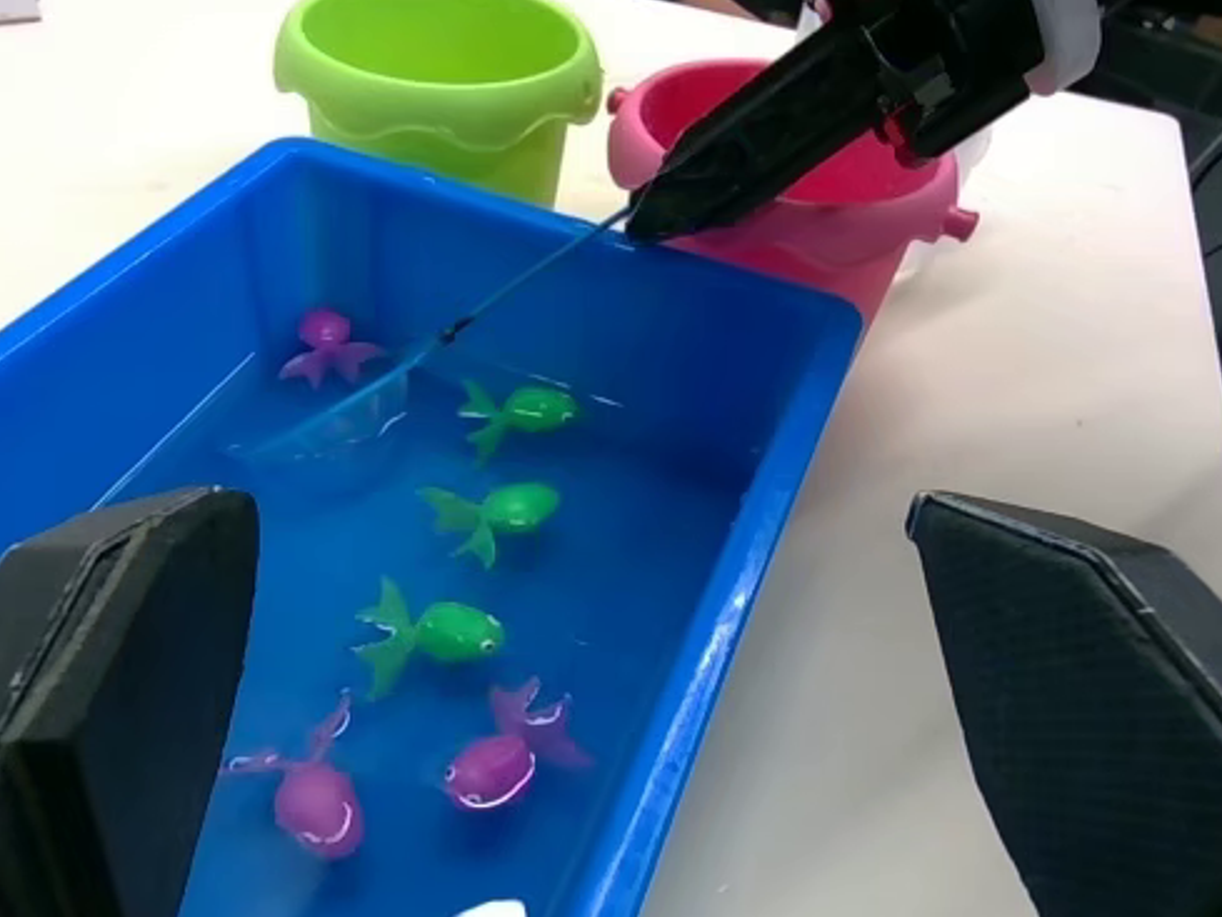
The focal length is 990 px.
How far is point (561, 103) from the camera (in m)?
0.309
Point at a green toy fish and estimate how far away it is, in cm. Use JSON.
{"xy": [516, 508], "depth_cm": 27.0}
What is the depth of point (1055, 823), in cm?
7.5
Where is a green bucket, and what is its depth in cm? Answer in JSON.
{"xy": [466, 108], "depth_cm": 29.8}
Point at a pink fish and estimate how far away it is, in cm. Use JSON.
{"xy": [326, 333], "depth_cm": 31.2}
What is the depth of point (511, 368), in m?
0.304
